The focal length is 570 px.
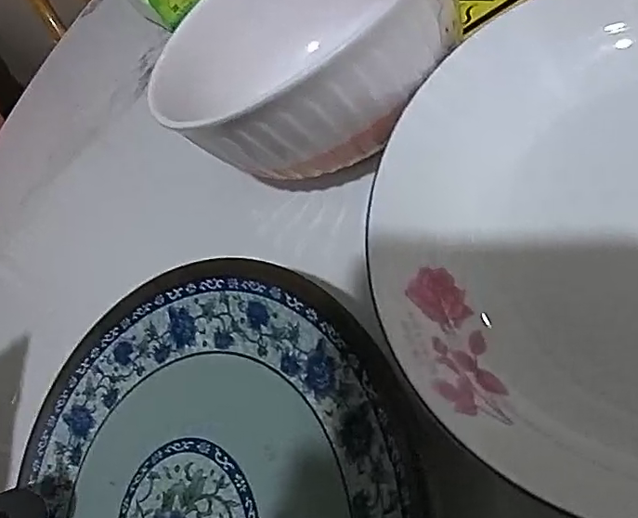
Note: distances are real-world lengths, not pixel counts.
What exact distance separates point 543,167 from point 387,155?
0.048 metres

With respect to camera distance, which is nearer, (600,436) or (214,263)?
(600,436)

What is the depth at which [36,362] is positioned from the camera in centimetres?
28.8

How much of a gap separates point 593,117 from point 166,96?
5.78 inches

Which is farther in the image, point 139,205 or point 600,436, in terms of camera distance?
point 139,205

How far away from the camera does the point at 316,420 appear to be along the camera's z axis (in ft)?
0.512

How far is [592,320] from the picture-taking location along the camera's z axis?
0.443ft

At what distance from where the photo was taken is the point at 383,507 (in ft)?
0.415

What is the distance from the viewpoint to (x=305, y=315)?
0.534 ft

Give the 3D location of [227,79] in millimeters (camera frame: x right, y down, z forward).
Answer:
(-39, -76, 229)

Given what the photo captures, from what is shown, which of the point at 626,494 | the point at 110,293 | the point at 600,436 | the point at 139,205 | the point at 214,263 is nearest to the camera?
the point at 626,494

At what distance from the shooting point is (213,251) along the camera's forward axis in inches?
9.22

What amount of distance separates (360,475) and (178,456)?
0.256ft

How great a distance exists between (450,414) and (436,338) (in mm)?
23

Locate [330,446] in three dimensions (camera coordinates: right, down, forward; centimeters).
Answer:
(0.2, 5.1, 15.0)

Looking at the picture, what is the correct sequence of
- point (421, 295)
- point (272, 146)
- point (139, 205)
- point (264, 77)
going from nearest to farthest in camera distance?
1. point (421, 295)
2. point (272, 146)
3. point (264, 77)
4. point (139, 205)

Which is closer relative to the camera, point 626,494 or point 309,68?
point 626,494

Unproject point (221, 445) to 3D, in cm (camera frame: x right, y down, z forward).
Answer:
(-3.3, 5.9, 17.6)

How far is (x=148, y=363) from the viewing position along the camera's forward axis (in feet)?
0.687

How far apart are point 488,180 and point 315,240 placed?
0.067 metres

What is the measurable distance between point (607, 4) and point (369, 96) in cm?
8.3

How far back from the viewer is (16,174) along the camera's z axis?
0.473 metres

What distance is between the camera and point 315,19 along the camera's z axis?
0.231 meters
